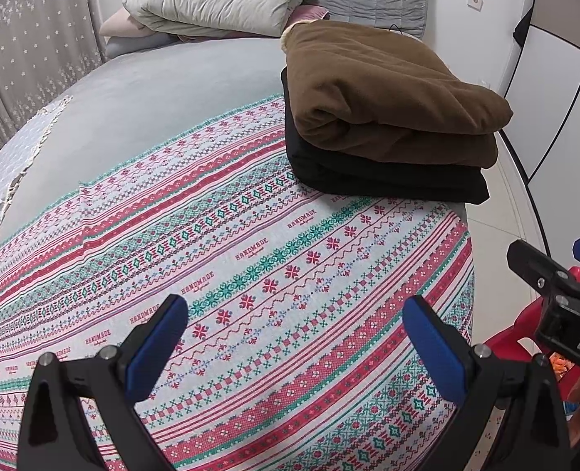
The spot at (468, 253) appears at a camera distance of 27.2 cm.
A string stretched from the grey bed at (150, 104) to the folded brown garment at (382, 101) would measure 57.5 cm.
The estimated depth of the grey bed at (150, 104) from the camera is 51.1 cm.
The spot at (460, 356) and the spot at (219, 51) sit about 107.6 cm from each other.
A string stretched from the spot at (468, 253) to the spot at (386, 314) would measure 15.1 cm.
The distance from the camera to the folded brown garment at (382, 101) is 19.9 cm.
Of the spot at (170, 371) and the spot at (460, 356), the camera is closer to the spot at (460, 356).
